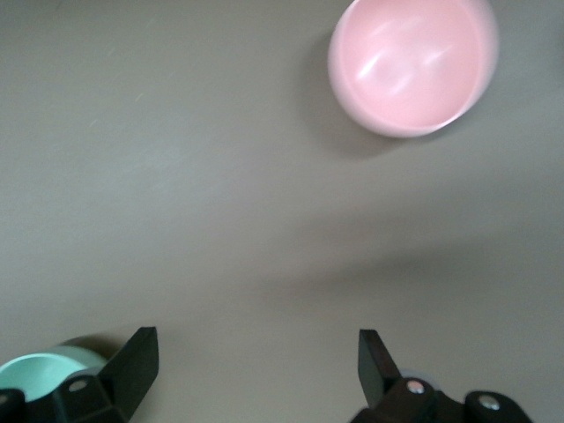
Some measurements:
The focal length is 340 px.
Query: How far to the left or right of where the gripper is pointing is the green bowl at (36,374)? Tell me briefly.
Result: Estimate: 0.256m left.
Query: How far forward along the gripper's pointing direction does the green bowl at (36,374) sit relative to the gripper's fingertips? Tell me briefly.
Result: Close to 0.191m.
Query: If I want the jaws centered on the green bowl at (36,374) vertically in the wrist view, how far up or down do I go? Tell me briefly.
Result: 0.138m down relative to the gripper axis.
